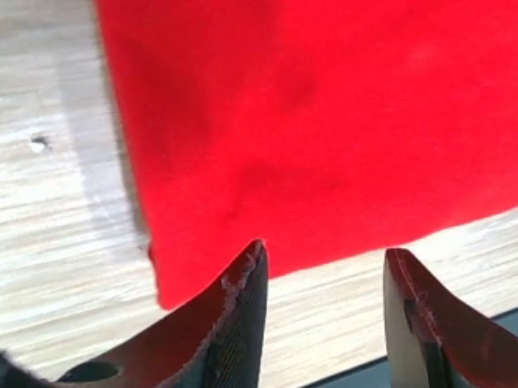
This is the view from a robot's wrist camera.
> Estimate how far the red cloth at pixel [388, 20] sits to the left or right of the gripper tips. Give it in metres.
0.017 m right
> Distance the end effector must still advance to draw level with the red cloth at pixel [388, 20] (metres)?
around 0.067 m
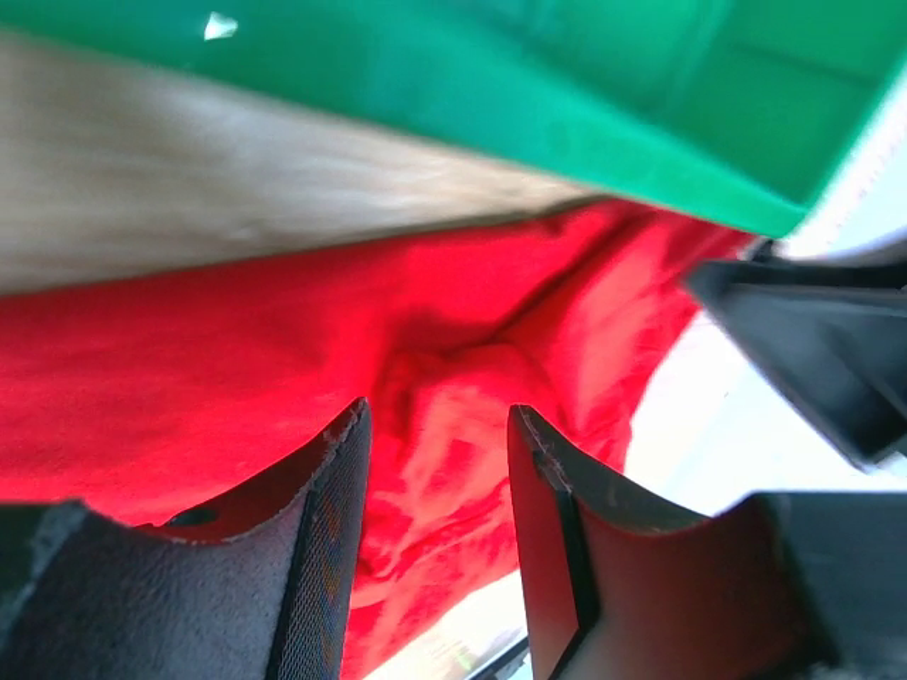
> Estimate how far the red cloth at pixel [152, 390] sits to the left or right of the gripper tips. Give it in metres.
0.063 m left
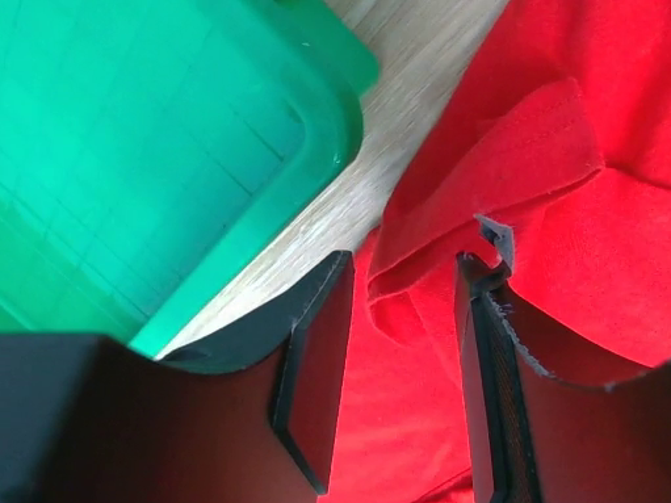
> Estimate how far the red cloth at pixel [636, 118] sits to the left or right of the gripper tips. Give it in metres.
0.068 m right
